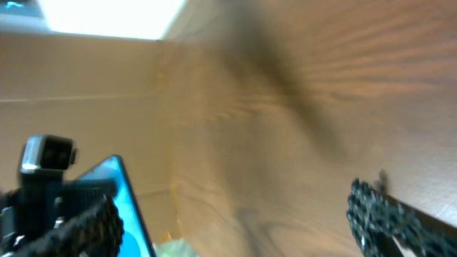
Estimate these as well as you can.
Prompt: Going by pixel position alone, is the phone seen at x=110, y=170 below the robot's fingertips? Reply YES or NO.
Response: NO

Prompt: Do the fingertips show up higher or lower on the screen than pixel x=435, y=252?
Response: higher

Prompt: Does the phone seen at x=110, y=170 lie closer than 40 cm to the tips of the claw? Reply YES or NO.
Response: YES

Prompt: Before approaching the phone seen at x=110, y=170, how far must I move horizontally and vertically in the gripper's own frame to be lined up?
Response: left by 12.8 cm, down by 7.6 cm

